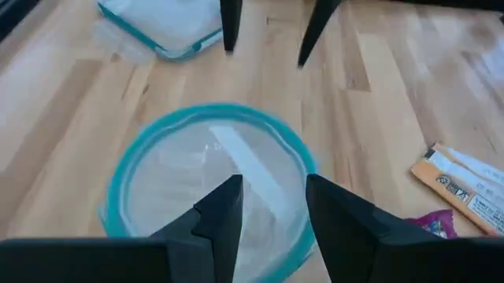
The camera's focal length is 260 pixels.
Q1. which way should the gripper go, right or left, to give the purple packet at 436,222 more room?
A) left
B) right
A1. A

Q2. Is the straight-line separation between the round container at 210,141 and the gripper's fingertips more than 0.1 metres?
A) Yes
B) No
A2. B

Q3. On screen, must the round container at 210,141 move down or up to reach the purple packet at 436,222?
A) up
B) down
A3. B

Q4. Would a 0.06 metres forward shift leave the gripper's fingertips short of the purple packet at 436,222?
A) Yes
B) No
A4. A

